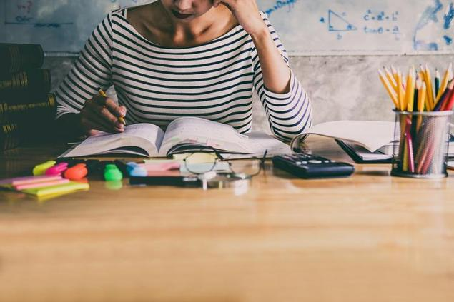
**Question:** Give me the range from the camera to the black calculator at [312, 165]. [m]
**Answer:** 1.32 m

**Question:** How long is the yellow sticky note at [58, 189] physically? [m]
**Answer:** 0.10 m

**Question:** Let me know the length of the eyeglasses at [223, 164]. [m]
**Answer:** 0.14 m

